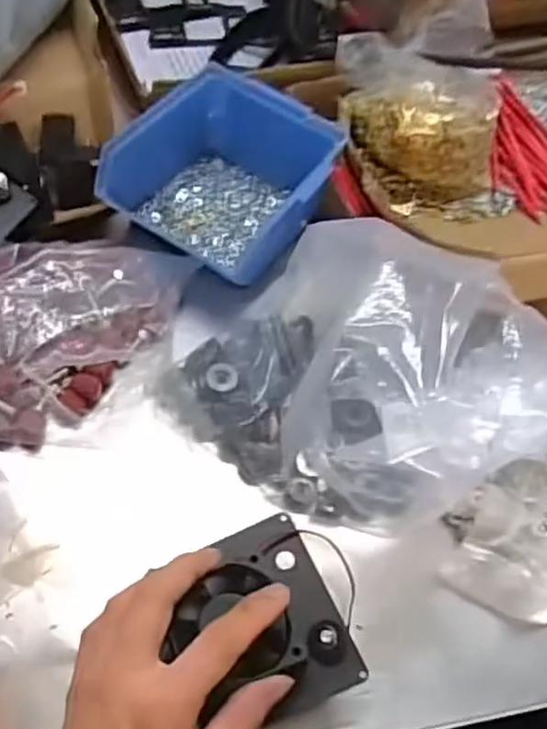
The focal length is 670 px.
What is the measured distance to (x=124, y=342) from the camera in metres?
0.440

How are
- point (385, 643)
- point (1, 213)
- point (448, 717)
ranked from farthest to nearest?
point (1, 213)
point (385, 643)
point (448, 717)

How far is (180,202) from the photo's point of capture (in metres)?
0.534

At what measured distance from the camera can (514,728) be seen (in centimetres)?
70.2

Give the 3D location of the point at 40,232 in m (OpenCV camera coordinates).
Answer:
(-0.168, -0.091, 0.486)

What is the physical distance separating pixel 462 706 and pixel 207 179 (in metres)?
0.411

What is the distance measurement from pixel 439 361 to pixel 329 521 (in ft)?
0.492

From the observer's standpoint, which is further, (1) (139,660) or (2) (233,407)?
(2) (233,407)

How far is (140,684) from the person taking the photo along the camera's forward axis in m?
0.271

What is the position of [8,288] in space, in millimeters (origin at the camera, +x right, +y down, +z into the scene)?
(-166, -46, 415)

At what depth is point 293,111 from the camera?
0.519m

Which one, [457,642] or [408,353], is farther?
[457,642]

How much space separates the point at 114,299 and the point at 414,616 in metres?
0.277

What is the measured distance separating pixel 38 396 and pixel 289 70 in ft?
1.090

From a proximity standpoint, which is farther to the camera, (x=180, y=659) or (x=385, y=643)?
(x=385, y=643)

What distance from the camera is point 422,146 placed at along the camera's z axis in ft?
1.742

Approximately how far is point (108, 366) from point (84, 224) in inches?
5.21

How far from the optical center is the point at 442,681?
0.359m

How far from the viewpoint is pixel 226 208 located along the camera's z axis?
0.538m

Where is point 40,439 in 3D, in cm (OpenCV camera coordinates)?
(-14.8, 4.8, 40.8)

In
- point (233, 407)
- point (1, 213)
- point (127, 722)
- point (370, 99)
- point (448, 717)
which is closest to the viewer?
point (127, 722)

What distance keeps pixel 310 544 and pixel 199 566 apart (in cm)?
10.2

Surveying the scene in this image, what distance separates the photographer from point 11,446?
1.319 ft
